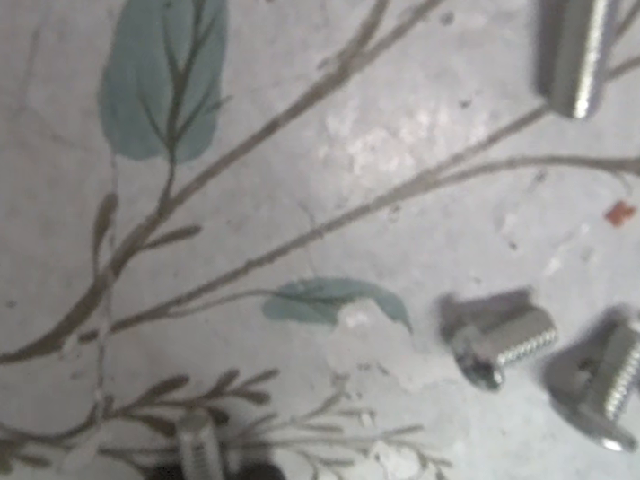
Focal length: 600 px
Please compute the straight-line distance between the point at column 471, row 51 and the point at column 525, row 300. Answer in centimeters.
3.8
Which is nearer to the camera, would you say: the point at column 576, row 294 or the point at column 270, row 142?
point at column 270, row 142
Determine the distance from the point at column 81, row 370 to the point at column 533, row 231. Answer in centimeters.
6.6
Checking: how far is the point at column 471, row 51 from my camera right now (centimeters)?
7.5
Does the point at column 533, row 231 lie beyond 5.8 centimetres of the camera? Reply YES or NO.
YES
